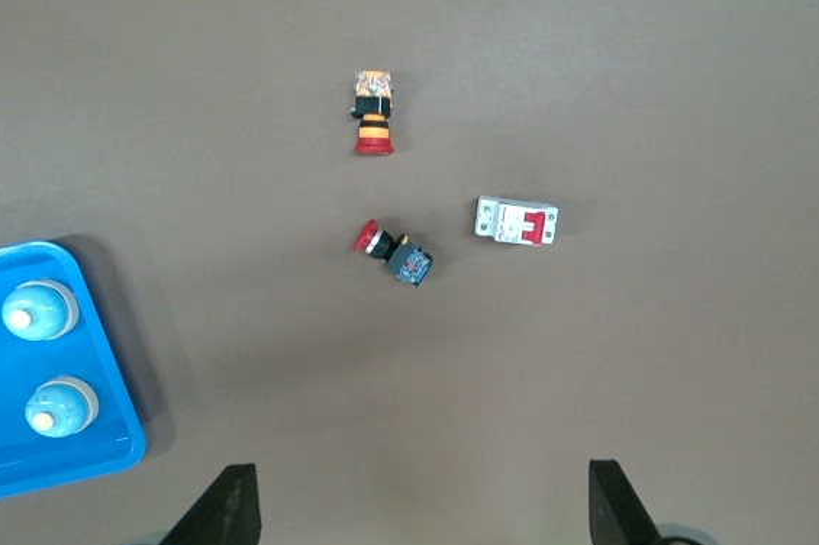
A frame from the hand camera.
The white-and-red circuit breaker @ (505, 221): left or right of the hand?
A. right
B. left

A.

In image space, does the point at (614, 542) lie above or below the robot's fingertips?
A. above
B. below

B.

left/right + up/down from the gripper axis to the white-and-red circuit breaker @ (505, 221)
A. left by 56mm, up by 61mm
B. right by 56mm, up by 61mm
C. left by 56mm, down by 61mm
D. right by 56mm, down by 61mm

B.

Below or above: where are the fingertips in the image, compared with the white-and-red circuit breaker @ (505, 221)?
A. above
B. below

B.

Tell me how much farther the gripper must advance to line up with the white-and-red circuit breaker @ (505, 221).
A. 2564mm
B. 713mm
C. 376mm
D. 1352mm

C.

